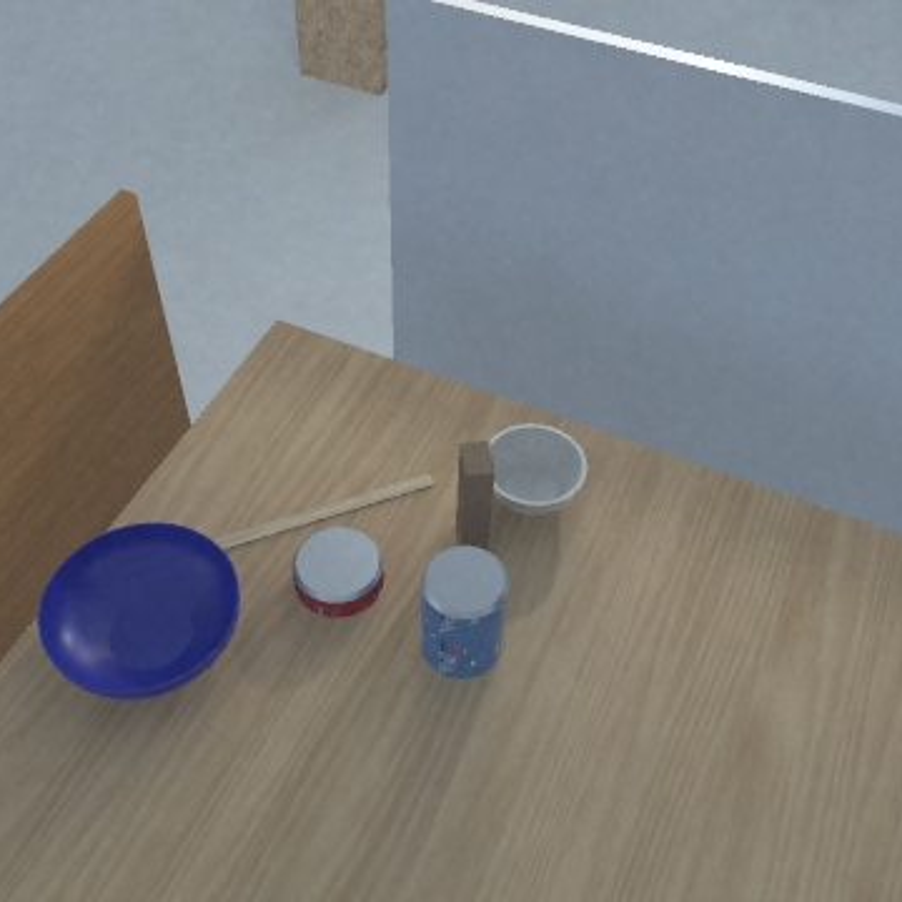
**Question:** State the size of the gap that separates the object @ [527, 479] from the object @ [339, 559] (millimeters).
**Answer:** 124

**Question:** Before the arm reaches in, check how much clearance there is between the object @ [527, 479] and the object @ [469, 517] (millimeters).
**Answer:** 13

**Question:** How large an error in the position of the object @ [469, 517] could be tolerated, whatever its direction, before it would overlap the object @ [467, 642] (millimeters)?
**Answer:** 55

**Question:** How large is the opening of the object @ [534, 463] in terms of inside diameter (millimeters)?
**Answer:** 94

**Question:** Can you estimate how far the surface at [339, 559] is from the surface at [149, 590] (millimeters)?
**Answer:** 182

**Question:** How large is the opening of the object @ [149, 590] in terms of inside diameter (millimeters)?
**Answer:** 171

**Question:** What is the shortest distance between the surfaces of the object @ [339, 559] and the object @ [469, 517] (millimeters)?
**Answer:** 76

